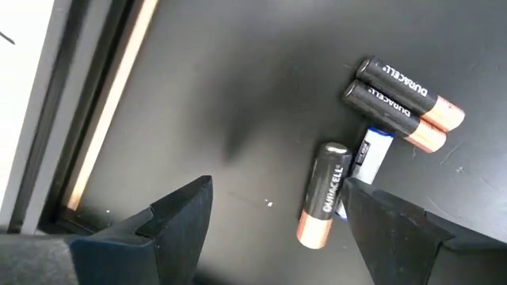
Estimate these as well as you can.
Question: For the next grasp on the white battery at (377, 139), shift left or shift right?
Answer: right

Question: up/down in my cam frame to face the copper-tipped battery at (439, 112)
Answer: up

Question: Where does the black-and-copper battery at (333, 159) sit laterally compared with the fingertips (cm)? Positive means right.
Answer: 2.3

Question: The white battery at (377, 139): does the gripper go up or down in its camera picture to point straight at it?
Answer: up

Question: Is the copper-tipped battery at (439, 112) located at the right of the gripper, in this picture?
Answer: Yes

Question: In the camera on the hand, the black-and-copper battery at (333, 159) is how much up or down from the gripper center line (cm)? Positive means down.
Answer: -1.3

